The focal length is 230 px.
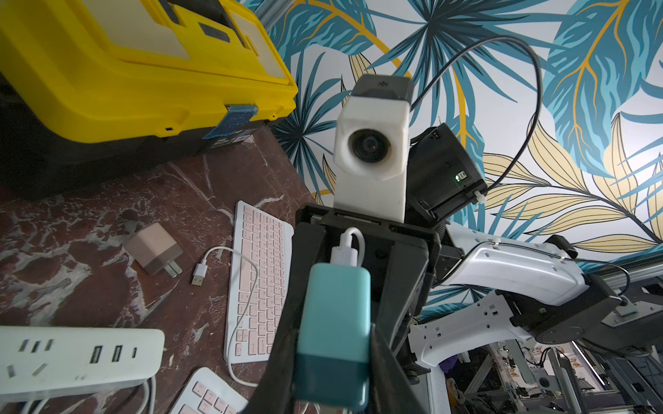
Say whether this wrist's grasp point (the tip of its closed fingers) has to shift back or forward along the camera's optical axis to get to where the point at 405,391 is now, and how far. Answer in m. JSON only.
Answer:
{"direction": "back", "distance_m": 0.033}

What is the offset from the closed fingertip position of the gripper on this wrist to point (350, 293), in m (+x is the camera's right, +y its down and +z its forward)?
(0.008, -0.019, -0.006)

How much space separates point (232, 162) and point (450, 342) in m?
0.52

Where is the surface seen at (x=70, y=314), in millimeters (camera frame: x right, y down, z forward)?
(-238, 92, 212)

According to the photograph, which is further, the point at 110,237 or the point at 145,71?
the point at 110,237

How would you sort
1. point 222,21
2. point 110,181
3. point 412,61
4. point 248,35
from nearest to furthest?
point 110,181
point 222,21
point 248,35
point 412,61

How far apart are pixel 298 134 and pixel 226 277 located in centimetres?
47.1

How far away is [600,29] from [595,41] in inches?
0.76

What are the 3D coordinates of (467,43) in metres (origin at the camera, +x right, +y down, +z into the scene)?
(0.307, -0.341, 0.520)

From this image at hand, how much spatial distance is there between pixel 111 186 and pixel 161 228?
0.277 feet

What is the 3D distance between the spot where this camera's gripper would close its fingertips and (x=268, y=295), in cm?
33.8

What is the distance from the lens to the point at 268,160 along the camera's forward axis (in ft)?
1.91

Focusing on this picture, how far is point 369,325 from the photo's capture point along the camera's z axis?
0.09 meters

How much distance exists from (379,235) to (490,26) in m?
0.61

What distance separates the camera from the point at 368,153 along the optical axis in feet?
0.38

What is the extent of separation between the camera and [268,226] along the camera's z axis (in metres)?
0.47

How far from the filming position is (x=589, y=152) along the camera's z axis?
1.736ft

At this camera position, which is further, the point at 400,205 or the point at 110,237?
the point at 110,237

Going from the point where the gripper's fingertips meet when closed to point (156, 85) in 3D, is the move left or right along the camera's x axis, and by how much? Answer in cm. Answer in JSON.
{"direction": "left", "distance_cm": 13.3}

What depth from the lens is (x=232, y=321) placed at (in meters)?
0.33

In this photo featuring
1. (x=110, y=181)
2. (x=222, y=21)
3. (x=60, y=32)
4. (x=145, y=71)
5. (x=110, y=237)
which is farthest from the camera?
(x=222, y=21)

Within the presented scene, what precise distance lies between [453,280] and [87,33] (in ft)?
1.20

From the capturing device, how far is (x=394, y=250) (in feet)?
0.44

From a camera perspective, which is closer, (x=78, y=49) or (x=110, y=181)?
(x=78, y=49)

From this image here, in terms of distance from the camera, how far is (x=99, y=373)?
0.629 ft

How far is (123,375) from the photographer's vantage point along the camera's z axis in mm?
202

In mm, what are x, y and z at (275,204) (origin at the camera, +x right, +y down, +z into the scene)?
(-126, -4, 528)
